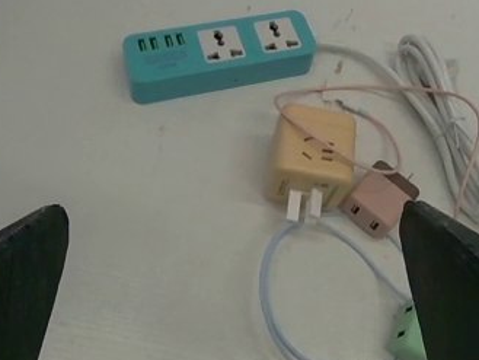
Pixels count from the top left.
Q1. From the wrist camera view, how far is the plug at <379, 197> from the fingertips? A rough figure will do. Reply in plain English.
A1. Straight-line range from the fingertips to the plug at <379, 197>: 0.29 m.

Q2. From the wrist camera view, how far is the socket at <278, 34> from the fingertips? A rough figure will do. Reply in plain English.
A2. Straight-line range from the fingertips to the socket at <278, 34>: 0.35 m.

